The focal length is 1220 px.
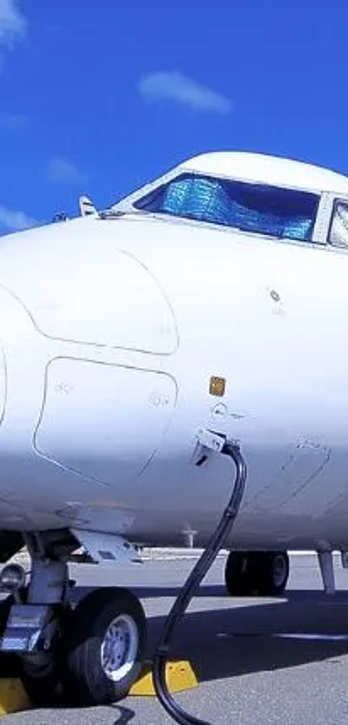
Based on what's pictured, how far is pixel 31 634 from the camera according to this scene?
6243mm

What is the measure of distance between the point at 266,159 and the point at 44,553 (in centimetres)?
314

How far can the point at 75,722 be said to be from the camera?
615 cm

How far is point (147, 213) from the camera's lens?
24.0ft

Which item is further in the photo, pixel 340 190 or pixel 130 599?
pixel 340 190

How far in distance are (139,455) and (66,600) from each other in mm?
1122

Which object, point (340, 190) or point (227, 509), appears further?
point (340, 190)

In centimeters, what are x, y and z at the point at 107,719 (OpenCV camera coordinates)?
(-33, 177, 626)

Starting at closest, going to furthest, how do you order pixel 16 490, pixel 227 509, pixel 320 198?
1. pixel 16 490
2. pixel 227 509
3. pixel 320 198

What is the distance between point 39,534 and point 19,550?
0.92m

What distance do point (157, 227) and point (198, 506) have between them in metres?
1.59

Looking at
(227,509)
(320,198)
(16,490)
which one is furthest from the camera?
(320,198)

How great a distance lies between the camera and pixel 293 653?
9.43 m

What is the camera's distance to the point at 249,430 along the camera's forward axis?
665cm

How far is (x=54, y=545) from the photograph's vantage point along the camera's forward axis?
6608mm

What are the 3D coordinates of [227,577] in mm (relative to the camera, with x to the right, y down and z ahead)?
(686, 2728, 15795)

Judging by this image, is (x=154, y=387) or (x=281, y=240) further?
(x=281, y=240)

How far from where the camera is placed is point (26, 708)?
21.9ft

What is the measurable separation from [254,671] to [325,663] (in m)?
0.78

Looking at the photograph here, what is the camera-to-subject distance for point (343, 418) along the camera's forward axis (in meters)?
7.30

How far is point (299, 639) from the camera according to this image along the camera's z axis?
34.5ft

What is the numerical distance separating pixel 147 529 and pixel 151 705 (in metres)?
0.93

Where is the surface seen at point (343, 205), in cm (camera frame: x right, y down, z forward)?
(115, -106, 813)
